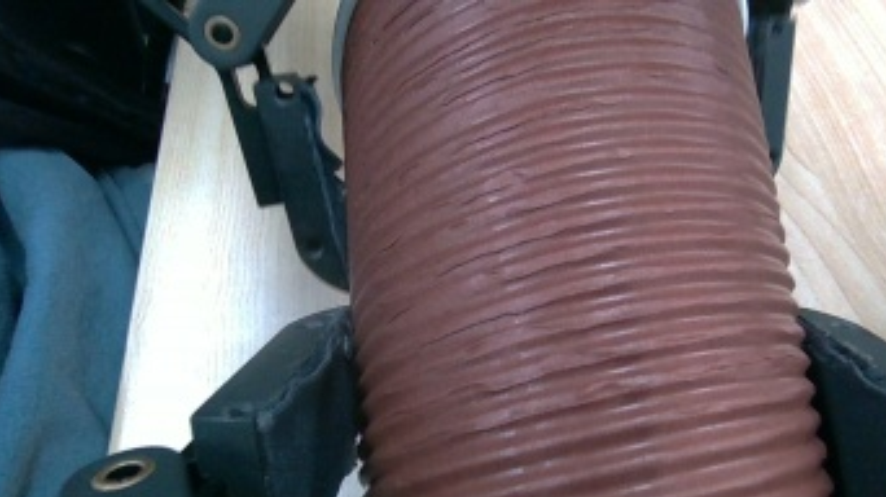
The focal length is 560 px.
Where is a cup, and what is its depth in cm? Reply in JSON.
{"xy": [568, 260], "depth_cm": 6.5}
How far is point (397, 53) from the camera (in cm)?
8.0
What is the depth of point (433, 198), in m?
0.072
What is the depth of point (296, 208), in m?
0.117
